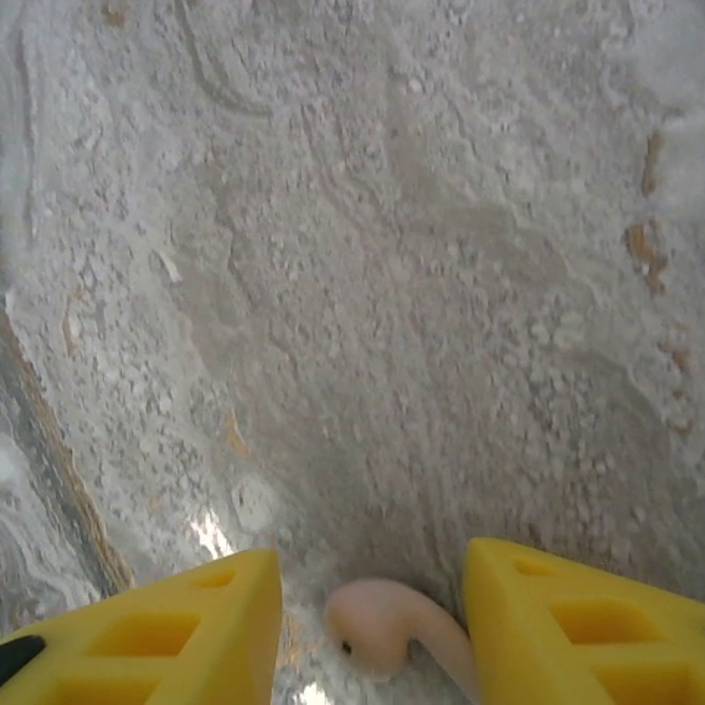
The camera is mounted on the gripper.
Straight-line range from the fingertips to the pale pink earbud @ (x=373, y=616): 7 millimetres.
